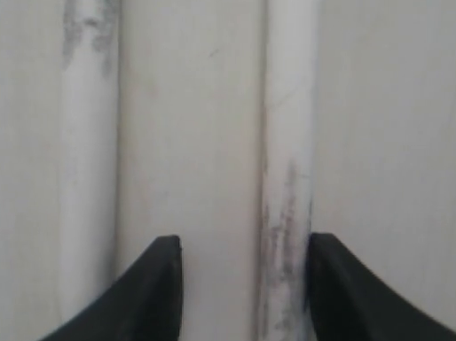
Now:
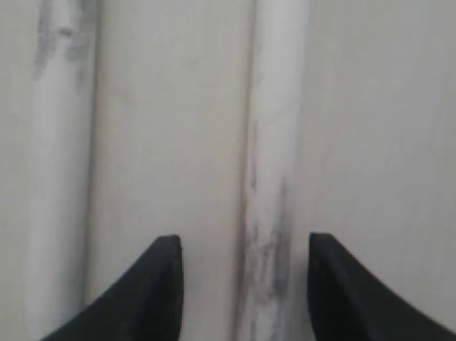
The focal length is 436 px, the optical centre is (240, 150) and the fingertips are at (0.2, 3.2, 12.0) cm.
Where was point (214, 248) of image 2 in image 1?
[234, 233]
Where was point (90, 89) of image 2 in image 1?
[116, 78]
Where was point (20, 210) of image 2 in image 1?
[52, 199]
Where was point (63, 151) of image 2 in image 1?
[92, 138]
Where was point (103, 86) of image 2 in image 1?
[127, 75]
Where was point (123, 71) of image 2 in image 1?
[146, 60]
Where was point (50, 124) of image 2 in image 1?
[78, 112]
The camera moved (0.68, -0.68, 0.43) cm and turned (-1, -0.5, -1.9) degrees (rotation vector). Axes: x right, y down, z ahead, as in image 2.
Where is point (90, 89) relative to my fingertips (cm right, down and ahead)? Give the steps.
Match in image 1: (116, 78)
Lens distortion: small
Without the rotation = (116, 78) rotated by (1, 0.5, 1.9) degrees = (122, 66)
Disparity in x = 122 - 90 = 32 px
Pixels from centre = 122 - 240 = -118 px
Depth = (focal length · move right - pixels from centre · move ahead) / disparity = (436 · 0.68 - (-118) · 0.43) / 32 = (296.48 - (-50.74)) / 32 = 347.22 / 32 = 10.9 cm
Right of the camera = (x - centre x) · depth / focal length = (90 - 240) · 10.9 / 436 = -3.8 cm
Down from the camera = (y - centre y) · depth / focal length = (89 - 150) · 10.9 / 436 = -1.5 cm
Offset = (right, down, depth) - fingertips = (-3.8, -1.5, 10.9) - (0.2, 3.2, 12.0) = (-4.0, -4.7, -1.1) cm
Between the fingers? no
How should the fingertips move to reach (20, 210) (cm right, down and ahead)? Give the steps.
Match in image 1: (52, 199)
Lens distortion: small
Without the rotation = (52, 199) rotated by (1, 0.5, 1.9) degrees = (55, 185)
Disparity in x = 55 - 20 = 35 px
Pixels from centre = 55 - 240 = -185 px
Depth = (focal length · move right - pixels from centre · move ahead) / disparity = (436 · 0.68 - (-185) · 0.43) / 35 = (296.48 - (-79.55)) / 35 = 376.03 / 35 = 10.7 cm
Right of the camera = (x - centre x) · depth / focal length = (20 - 240) · 10.7 / 436 = -5.4 cm
Down from the camera = (y - centre y) · depth / focal length = (210 - 150) · 10.7 / 436 = 1.5 cm
Offset = (right, down, depth) - fingertips = (-5.4, 1.5, 10.7) - (0.2, 3.2, 12.0) = (-5.6, -1.7, -1.3) cm
Between the fingers? no
